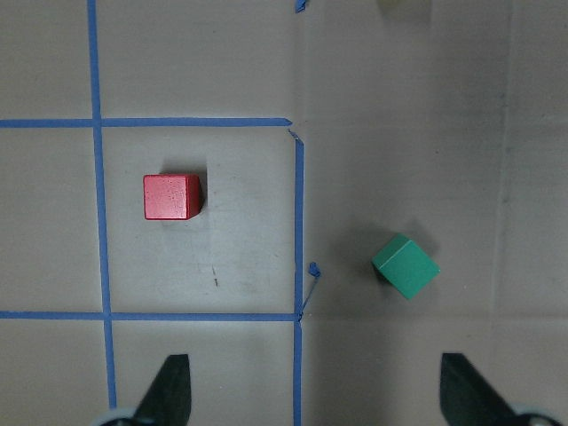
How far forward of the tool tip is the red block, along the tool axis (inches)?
11.4 in

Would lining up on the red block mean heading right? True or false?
false

